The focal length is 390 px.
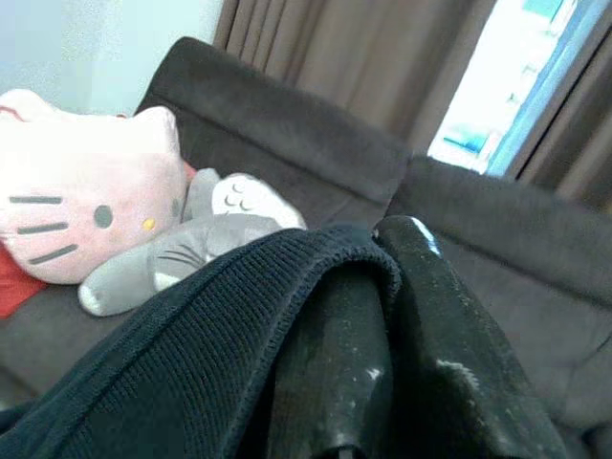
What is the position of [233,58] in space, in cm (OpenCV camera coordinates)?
(-21.4, -48.6, 112.8)

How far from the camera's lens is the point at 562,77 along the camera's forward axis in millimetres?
1061

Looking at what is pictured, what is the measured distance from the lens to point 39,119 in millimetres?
651

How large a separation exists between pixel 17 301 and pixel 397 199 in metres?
0.85

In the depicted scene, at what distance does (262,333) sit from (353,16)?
1.30 meters

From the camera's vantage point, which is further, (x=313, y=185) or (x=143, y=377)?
(x=313, y=185)

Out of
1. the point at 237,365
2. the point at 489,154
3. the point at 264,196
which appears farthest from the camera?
the point at 489,154

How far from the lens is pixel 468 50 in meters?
1.08

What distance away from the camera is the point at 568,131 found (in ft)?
3.51

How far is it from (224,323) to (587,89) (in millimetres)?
1275

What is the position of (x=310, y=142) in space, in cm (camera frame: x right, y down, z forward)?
(0.9, -22.0, 102.7)

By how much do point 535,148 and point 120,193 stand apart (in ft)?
3.71

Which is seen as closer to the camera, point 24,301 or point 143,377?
point 143,377

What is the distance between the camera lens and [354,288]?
65 mm

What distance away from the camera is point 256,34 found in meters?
1.35

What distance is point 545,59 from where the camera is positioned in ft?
3.75

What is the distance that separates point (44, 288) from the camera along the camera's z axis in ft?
2.30

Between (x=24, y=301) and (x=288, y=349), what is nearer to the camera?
(x=288, y=349)

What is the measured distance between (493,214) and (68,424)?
102.1cm

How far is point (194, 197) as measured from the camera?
85.3 centimetres

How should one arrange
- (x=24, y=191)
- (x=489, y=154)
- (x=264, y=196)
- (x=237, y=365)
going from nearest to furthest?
(x=237, y=365)
(x=24, y=191)
(x=264, y=196)
(x=489, y=154)

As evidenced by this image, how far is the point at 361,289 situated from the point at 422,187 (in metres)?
0.99

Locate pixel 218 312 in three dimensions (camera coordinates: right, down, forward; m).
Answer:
(-0.016, 0.016, 0.069)
